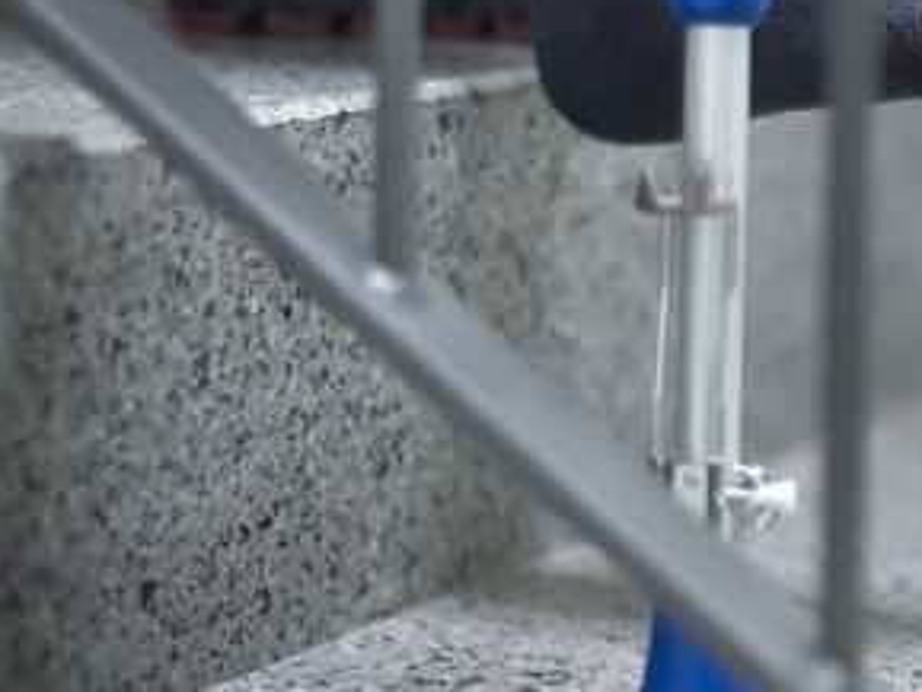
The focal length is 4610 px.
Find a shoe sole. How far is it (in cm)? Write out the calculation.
Pixel: (346, 11)
Edges: (167, 7), (527, 11)
Apparent size = √((527 − 167)² + (11 − 7)²) = 360 px
Real size ≈ 18.6 cm
Distance = focal length × real size / apparent size = 4610 × 18.6 / 360 = 238.2 cm
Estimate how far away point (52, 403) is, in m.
2.006
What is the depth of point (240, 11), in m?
2.373
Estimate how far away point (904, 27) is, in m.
2.067
